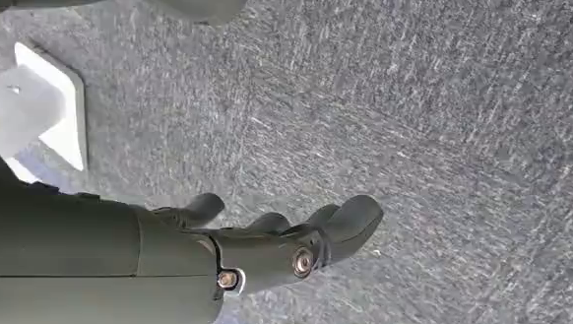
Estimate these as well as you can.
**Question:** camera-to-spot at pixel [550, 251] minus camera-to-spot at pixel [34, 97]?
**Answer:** -48 cm

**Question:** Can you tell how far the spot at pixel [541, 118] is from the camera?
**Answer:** 57 cm

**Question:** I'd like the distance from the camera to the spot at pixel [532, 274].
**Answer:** 66 cm

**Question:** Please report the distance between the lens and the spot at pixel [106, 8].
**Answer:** 95 cm

